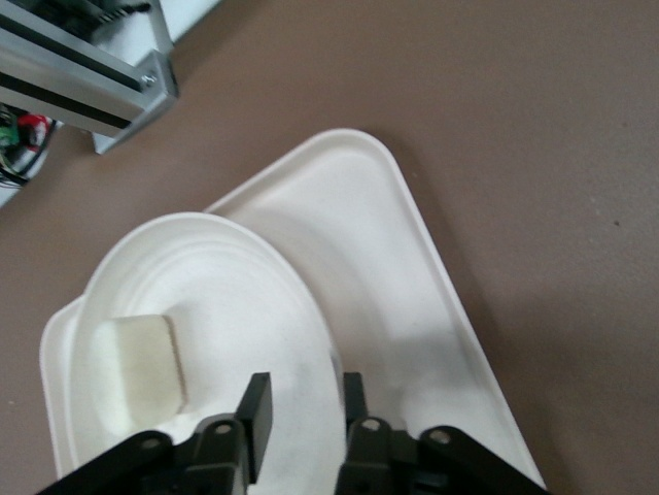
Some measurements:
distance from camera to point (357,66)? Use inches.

Roughly 7.8 inches from the viewpoint.

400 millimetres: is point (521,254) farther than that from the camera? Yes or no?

No.

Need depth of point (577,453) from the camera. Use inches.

5.8 inches from the camera.

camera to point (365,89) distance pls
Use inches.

Looks like 7.7 inches.

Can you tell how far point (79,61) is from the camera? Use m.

Roughly 0.224 metres from the viewpoint.

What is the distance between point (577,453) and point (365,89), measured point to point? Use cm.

18.0 centimetres or so.

